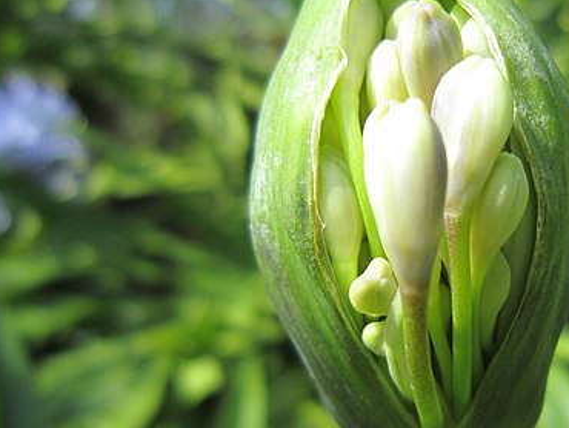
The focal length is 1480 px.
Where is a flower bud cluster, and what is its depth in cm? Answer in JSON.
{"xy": [420, 190], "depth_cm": 16.8}
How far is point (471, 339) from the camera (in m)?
0.18
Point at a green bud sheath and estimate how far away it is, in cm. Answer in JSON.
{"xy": [297, 113], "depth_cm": 17.5}
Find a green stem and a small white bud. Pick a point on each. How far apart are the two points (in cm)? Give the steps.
Green stem: pixel (462, 310), depth ≈ 17.6 cm
Small white bud: pixel (406, 187), depth ≈ 16.8 cm
Difference in the image plane ≈ 1.6 cm
Depth difference = 17.6 - 16.8 = 0.8 cm
Straight-line distance = √(difference in the image plane² + depth difference²) = √(1.6² + 0.8²) = 1.8 cm
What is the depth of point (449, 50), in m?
0.17
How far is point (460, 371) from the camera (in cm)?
17.8
